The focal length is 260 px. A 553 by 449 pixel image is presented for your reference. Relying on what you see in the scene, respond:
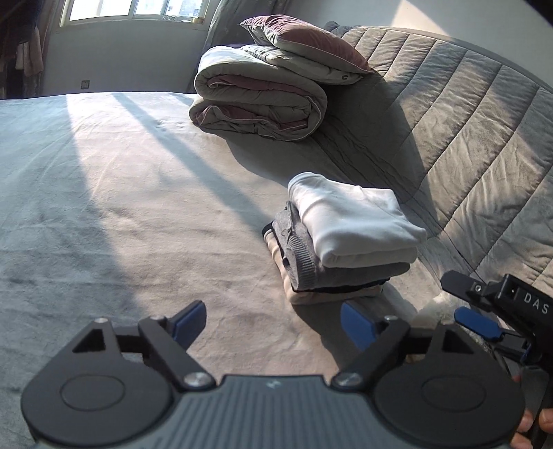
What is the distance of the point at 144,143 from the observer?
0.641m

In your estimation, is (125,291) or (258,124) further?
(258,124)

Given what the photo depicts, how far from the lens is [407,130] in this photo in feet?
2.186

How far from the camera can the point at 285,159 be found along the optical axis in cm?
78.2

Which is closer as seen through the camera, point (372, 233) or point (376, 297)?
point (372, 233)

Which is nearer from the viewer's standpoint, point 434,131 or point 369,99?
point 434,131

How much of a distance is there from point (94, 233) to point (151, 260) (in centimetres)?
12.6

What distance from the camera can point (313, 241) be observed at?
322mm

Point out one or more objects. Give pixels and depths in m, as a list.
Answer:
- grey bedspread (104, 207): 0.419 m
- quilted headboard (449, 121): 0.547 m

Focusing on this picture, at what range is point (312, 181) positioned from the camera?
39.2 cm

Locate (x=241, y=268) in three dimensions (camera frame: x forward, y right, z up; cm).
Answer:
(42.0, -5.0, -4.0)

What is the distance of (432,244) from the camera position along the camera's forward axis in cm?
55.8

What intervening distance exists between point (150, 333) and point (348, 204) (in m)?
0.346

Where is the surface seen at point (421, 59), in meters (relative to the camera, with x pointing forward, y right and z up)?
(0.613, 0.516, 0.637)

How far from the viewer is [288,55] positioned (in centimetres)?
73.9

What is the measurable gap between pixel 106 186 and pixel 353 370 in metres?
0.573

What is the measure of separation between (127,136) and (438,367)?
84.6cm

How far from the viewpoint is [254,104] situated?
0.831 metres
